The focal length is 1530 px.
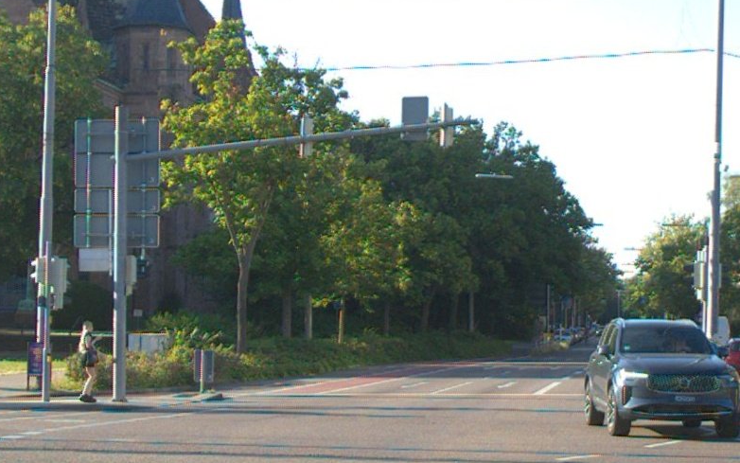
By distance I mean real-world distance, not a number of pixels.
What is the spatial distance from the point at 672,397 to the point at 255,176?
35.7 metres

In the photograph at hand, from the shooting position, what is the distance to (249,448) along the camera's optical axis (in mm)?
19503

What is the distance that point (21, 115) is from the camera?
6783 centimetres

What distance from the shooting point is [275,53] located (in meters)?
56.9

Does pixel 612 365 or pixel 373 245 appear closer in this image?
pixel 612 365

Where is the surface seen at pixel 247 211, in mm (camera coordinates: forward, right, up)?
(58336, -4625, 689)

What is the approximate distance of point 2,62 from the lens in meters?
65.9

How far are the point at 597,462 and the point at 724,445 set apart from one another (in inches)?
137

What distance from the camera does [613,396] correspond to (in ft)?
76.2

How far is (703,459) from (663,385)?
4.20 meters

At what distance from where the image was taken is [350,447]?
65.1 ft

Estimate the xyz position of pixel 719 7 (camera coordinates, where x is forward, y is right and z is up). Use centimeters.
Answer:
(3167, 726, 443)

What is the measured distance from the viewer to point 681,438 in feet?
72.3

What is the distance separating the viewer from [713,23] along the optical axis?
31666 mm

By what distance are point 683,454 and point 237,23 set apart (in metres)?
40.0

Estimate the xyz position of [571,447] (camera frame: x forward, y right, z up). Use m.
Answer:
(20.36, 2.71, -2.76)

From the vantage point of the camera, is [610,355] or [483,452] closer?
[483,452]

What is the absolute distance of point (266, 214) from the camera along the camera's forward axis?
2283 inches

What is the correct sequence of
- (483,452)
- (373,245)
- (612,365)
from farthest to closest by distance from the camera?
(373,245) → (612,365) → (483,452)

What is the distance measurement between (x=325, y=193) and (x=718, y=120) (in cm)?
3332

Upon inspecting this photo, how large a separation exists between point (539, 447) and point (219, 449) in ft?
14.0

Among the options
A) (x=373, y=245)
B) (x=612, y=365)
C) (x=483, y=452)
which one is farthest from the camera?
(x=373, y=245)
